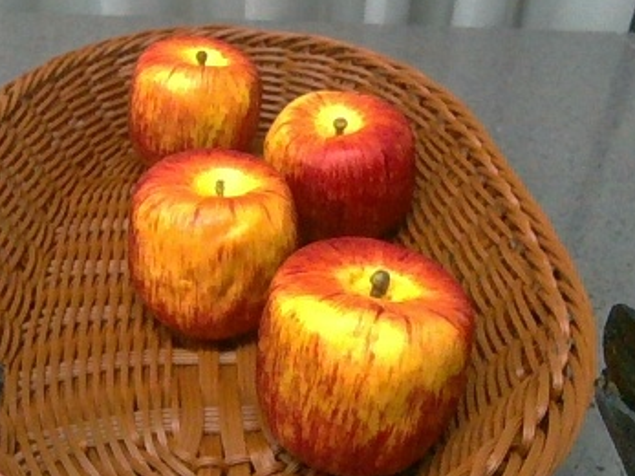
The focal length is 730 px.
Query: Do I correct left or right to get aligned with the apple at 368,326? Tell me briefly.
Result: Right for the apple at 368,326.
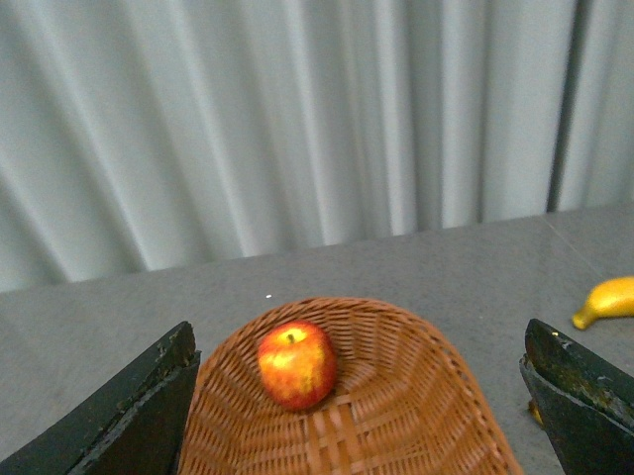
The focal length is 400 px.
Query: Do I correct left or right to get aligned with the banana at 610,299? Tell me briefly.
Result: Right for the banana at 610,299.
